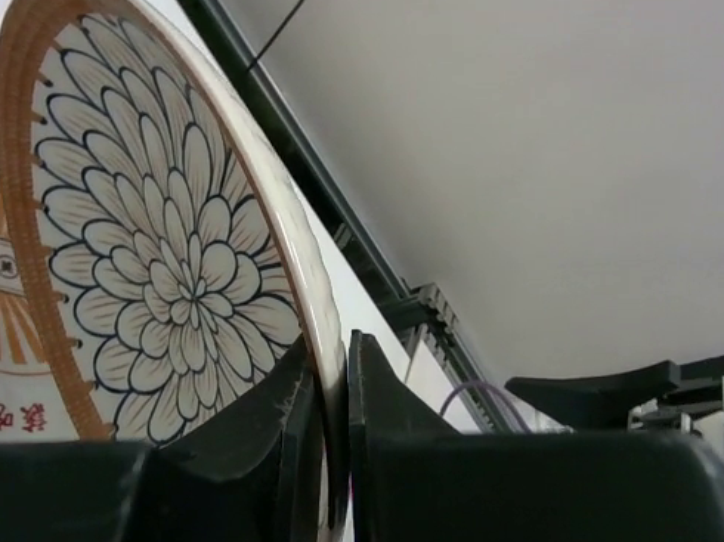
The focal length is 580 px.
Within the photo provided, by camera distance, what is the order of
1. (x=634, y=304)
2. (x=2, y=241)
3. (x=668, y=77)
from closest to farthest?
(x=2, y=241) → (x=668, y=77) → (x=634, y=304)

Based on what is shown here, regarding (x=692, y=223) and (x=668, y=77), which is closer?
(x=668, y=77)

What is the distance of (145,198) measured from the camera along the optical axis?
175 millimetres

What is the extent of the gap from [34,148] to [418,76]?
0.734m

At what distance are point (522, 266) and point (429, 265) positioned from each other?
0.513 feet

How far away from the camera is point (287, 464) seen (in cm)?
6.9

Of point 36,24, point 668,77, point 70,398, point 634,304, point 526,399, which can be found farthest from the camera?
point 634,304

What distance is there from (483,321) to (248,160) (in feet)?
3.158

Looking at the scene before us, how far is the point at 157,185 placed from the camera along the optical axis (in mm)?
170

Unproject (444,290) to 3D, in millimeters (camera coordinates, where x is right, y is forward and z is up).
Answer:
(145, 1023, -34)

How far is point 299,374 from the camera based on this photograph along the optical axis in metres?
0.108

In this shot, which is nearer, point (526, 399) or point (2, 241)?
point (2, 241)

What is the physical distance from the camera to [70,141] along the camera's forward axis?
179 millimetres

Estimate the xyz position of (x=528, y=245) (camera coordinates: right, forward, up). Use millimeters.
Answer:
(271, 942, 41)

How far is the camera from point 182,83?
0.473 feet

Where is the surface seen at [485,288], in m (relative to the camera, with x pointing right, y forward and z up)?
(0.213, 1.002, -0.031)

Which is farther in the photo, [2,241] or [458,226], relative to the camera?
[458,226]

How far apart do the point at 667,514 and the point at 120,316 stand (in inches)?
7.84

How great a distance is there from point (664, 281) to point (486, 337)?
30.6cm

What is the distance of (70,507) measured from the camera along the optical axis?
1.23 inches

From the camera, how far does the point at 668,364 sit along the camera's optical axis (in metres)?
0.414

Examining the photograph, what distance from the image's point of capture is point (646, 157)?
0.825 m

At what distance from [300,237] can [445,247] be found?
2.900 feet
